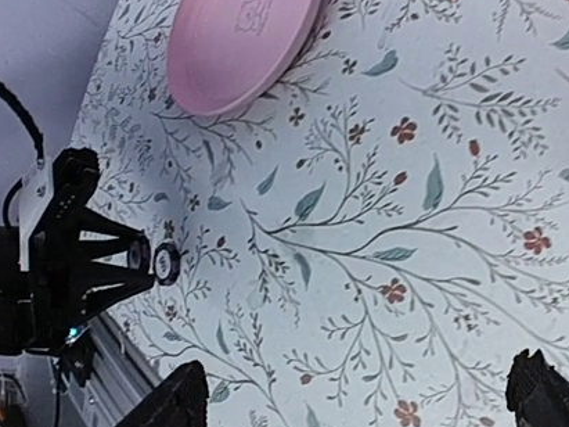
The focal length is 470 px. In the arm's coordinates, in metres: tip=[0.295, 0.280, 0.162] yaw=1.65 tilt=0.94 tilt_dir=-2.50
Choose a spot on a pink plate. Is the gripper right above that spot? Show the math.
Pink plate: pixel (248, 9)
Going straight down, the gripper lands at: (542, 324)
Error right in the picture ≈ -0.217 m
Error up in the picture ≈ 0.265 m
Picture right, in the arm's axes = (cos(yaw), sin(yaw)) = (cos(1.65), sin(1.65)) = (-0.079, 0.997)
Picture up, in the arm's axes = (-sin(yaw), cos(yaw)) = (-0.997, -0.079)
Move = error right × picture right + error up × picture up = -0.217 × (-0.079, 0.997) + 0.265 × (-0.997, -0.079) = (-0.247, -0.237) m
Target = tip + move = (0.295, 0.280) + (-0.247, -0.237) = (0.048, 0.043) m
Length of the move = √((-0.247)² + (-0.237)²) = 0.342 m
Lined up (within 0.02 m)? 0.342 ≥ 0.02, so no
